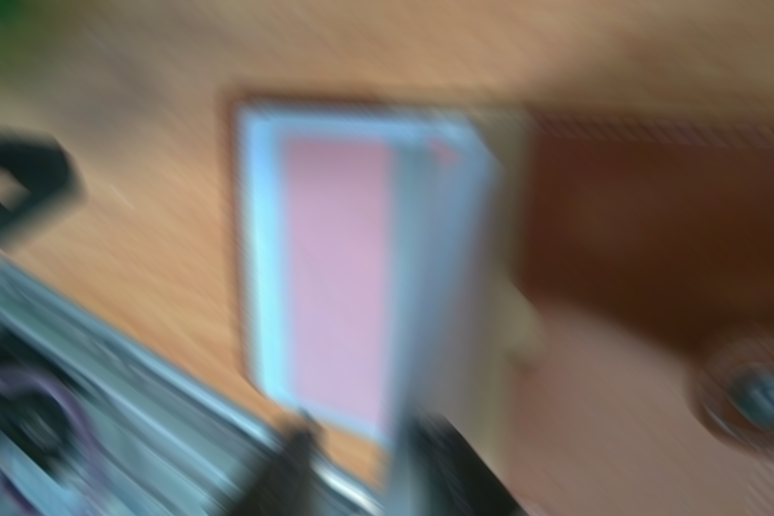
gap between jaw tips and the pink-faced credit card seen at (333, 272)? approx. 7.1 centimeters
